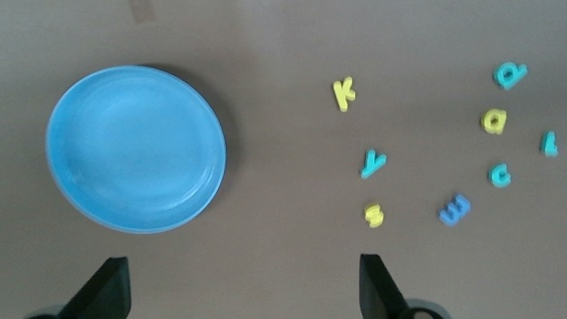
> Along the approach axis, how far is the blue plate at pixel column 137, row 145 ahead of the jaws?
Still 11.3 in.
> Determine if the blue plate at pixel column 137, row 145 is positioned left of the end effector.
yes
